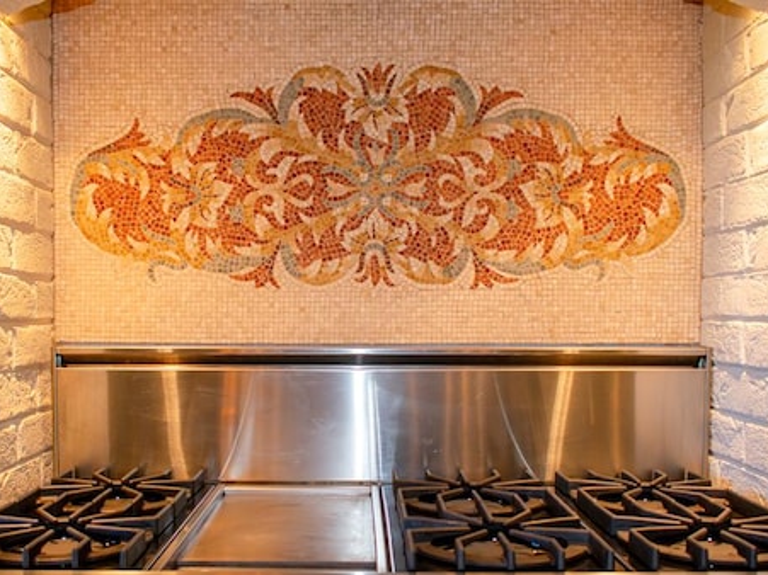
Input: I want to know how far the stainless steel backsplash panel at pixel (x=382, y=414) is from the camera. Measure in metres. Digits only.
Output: 2.01
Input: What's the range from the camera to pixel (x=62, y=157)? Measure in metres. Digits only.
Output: 2.03
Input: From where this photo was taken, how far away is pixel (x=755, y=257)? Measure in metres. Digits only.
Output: 1.84
